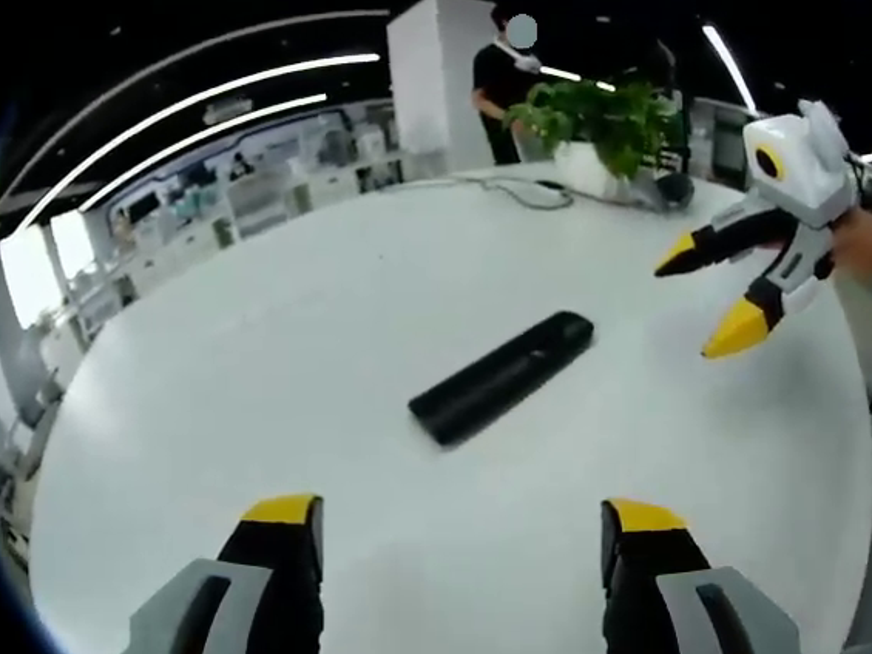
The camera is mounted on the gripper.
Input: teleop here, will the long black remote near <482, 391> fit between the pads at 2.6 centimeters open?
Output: No
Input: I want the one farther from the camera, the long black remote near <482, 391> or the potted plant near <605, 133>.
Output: Out of the long black remote near <482, 391> and the potted plant near <605, 133>, the one further from the camera is the potted plant.
